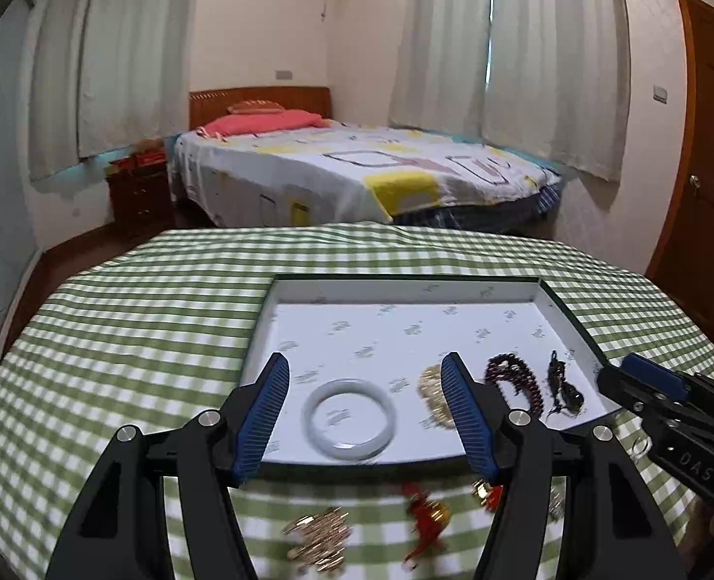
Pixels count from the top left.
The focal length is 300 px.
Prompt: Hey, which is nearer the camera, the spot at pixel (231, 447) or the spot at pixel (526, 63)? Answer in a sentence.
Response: Looking at the spot at pixel (231, 447) and the spot at pixel (526, 63), the camera sits closer to the spot at pixel (231, 447).

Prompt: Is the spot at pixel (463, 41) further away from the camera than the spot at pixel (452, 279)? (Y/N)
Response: Y

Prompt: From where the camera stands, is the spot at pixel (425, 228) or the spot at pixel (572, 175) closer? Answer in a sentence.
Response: When the spot at pixel (425, 228) and the spot at pixel (572, 175) are compared by distance to the camera, the closer is the spot at pixel (425, 228).

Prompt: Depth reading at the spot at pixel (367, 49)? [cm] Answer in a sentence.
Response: From the viewpoint of this photo, the spot at pixel (367, 49) is 195.5 cm away.

